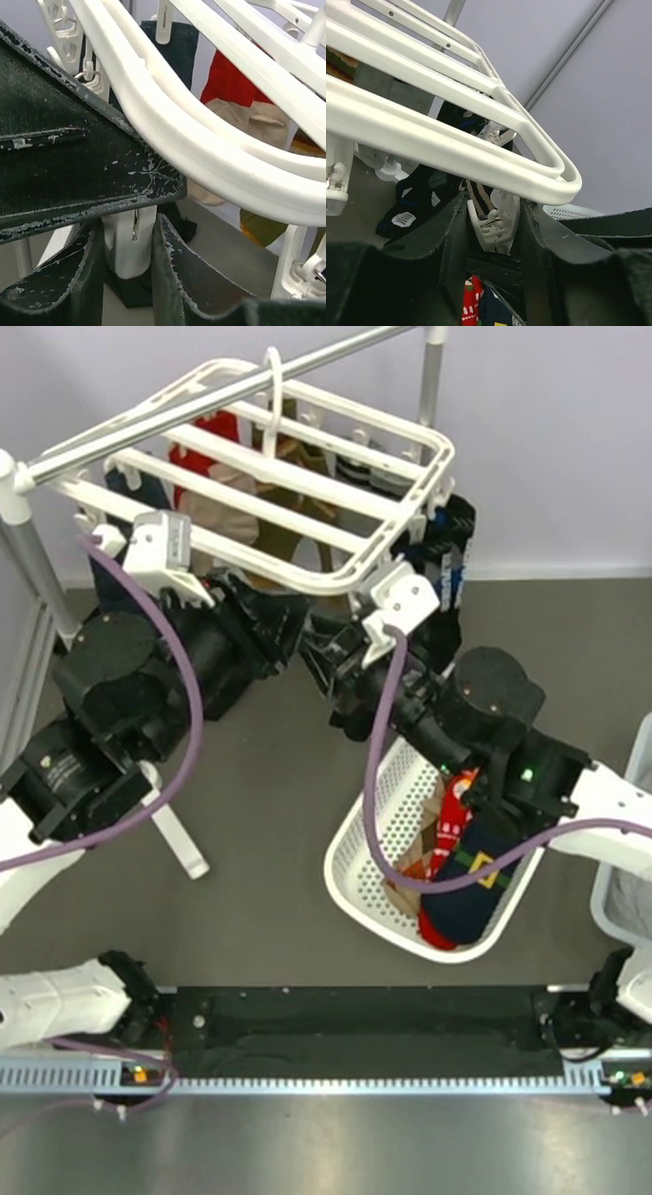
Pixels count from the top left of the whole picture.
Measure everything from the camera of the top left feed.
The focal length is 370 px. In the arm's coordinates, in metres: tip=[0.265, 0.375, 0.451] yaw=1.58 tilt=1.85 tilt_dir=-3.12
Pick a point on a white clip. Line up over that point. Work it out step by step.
White clip: pixel (132, 231)
Going straight down, the gripper lands at: (130, 222)
Gap right in the image ≈ 0.000 m
Gap up in the image ≈ -0.018 m
Image right, in the arm's axes = (cos(yaw), sin(yaw)) = (cos(1.58), sin(1.58)) = (-0.009, 1.000)
Image up, in the arm's axes = (-sin(yaw), cos(yaw)) = (-1.000, -0.009)
Move = gap right × image right + gap up × image up = 0.000 × (-0.009, 1.000) + (-0.018) × (-1.000, -0.009) = (0.018, 0.000) m
Goal = tip + move = (0.265, 0.375) + (0.018, 0.000) = (0.283, 0.375) m
Length of the move = √(0.018² + 0.000²) = 0.018 m
Already lined up (within 0.02 m)? 0.018 < 0.02, so yes
